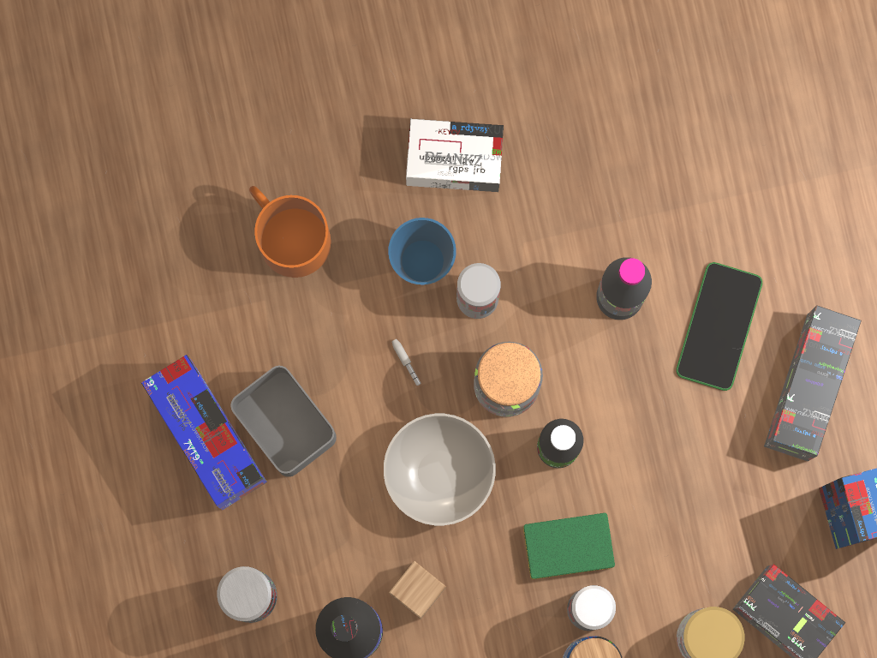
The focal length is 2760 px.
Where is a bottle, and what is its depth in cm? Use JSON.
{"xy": [623, 288], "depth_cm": 331.4}
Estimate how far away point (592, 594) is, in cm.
331.7
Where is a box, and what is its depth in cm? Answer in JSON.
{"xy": [454, 155], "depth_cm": 345.2}
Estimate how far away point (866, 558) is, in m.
3.455
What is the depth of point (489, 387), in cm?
334.9
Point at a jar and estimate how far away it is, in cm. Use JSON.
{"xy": [508, 379], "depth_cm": 335.1}
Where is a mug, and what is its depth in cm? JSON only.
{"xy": [291, 234], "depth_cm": 350.1}
